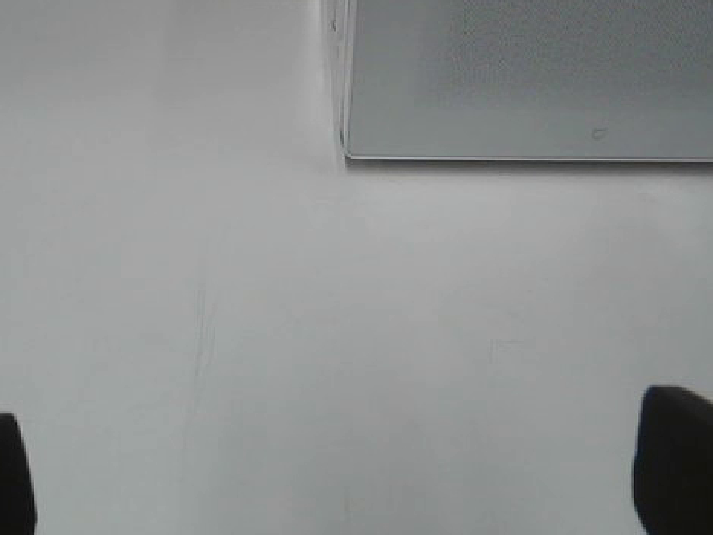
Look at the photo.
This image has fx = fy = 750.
Operator: Camera distance of the point at (489,8), in inches? Just the number.
Robot: 18.0
Operator: Camera distance of the point at (608,193), in inches? Just the number.
Robot: 21.2
Operator: Camera distance of the point at (193,31), in inches? Just the number.
Robot: 26.1
Operator: Camera distance of the point at (544,144), in inches? Just the number.
Robot: 21.2
Operator: Camera distance of the point at (371,301), in inches? Just the number.
Robot: 18.3
Operator: Camera distance of the point at (525,201), in inches? Just the number.
Robot: 20.9
